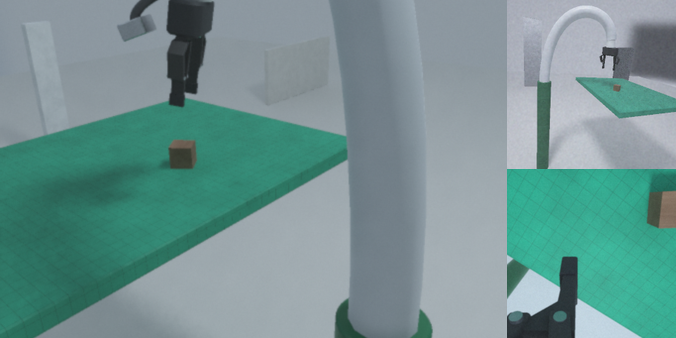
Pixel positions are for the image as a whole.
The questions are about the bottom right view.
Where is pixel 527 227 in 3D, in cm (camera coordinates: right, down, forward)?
(-8.9, -3.7, 23.5)

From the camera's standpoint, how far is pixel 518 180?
21.6 centimetres

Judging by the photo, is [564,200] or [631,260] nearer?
[564,200]

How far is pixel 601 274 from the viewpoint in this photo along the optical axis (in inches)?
10.35

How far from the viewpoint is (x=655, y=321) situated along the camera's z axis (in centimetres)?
29.4

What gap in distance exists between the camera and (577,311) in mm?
1110

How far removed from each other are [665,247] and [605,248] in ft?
0.278

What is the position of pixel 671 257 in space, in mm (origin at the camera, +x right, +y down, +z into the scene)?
(115, 5, 259)

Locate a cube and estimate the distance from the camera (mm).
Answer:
[672, 209], 197 mm

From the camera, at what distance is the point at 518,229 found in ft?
0.774

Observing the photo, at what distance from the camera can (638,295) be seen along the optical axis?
277 millimetres

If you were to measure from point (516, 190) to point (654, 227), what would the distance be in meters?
0.192

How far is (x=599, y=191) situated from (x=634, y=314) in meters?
0.200

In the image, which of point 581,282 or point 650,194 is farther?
point 581,282

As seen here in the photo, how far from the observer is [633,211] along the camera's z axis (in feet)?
0.772

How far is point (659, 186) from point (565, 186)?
120 millimetres

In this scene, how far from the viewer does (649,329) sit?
29.9 centimetres
